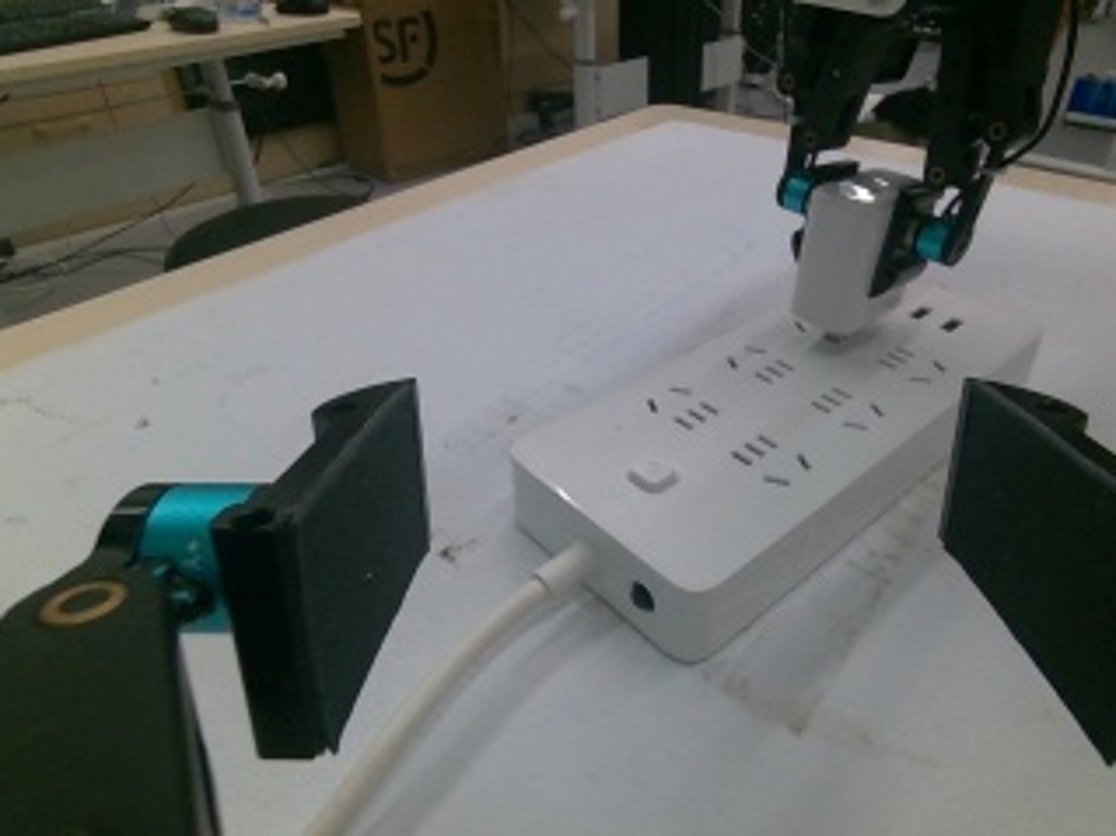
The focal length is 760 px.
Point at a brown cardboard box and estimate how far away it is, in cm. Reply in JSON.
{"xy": [414, 68], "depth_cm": 246.9}
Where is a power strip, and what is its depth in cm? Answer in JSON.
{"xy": [718, 473], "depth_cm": 23.4}
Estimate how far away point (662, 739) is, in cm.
19.4
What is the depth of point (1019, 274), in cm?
41.9
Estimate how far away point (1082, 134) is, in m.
2.965
